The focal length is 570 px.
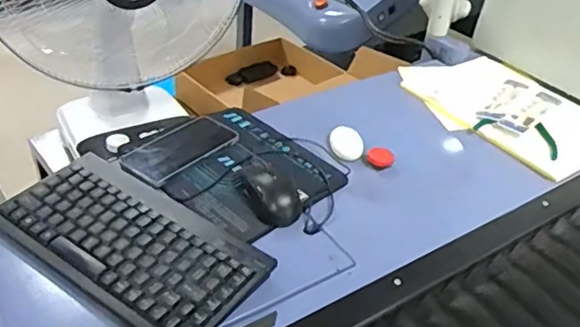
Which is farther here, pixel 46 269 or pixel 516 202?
pixel 516 202

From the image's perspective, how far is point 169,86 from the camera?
4.647ft

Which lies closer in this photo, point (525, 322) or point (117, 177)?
point (525, 322)

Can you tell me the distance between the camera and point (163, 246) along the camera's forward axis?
1.967ft

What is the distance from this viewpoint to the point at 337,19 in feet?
5.697

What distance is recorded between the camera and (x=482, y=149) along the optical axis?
0.878m

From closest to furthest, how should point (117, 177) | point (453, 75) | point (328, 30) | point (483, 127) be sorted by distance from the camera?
point (117, 177), point (483, 127), point (453, 75), point (328, 30)

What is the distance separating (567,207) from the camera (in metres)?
0.776

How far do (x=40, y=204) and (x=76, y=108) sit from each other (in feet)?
2.234

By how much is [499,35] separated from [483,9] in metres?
0.061

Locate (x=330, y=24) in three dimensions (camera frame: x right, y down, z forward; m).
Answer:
(0.124, -0.429, 1.752)

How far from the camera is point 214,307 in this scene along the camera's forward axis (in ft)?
1.774

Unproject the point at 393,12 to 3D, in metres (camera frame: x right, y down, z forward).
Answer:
(0.320, -0.468, 1.759)

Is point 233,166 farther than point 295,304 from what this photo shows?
Yes

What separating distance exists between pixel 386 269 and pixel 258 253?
0.149 metres

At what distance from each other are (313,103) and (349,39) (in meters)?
0.858

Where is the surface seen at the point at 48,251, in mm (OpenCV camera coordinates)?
(-253, 93, 594)

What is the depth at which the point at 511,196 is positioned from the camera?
0.780m

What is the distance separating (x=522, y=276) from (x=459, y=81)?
458 mm

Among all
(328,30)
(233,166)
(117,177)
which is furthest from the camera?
(328,30)

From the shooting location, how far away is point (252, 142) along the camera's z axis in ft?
2.674

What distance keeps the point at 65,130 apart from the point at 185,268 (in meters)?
0.818

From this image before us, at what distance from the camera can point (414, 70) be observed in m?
1.036
